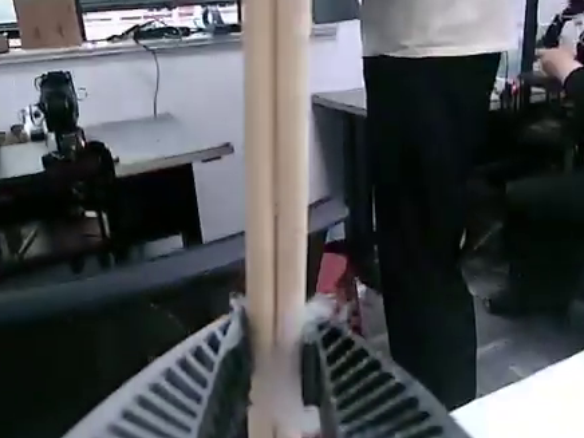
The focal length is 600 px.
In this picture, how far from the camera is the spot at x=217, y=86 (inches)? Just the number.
94.6
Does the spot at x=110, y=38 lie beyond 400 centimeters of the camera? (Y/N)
N
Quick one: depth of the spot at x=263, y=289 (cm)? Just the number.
12.3
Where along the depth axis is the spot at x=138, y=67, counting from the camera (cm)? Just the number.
225.6
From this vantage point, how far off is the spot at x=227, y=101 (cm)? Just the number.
243.3
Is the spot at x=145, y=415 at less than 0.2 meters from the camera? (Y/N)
Y
